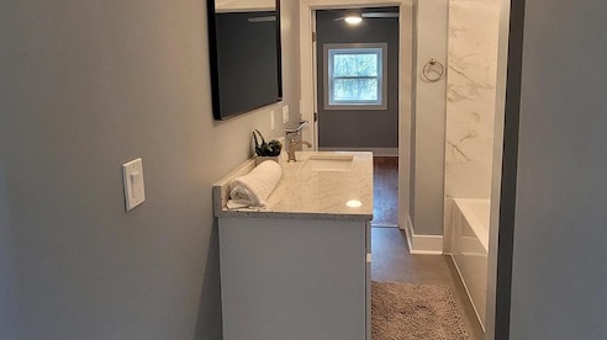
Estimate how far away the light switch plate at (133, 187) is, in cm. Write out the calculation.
Endpoints: (131, 160), (135, 208)
Real size ≈ 12.5 cm
Size in the image = √((135 - 131)² + (208 - 160)²) = 48 px
Focal length ≈ 370 px
Depth = focal length · real size / size in the image = 370 · 12.5 / 48 = 96.4 cm
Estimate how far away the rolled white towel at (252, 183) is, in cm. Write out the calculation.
Endpoints: (228, 206), (282, 169)
Real size ≈ 27.1 cm
Size in the image = √((282 - 228)² + (206 - 169)²) = 65 px
Depth = focal length · real size / size in the image = 370 · 27.1 / 65 = 154.3 cm
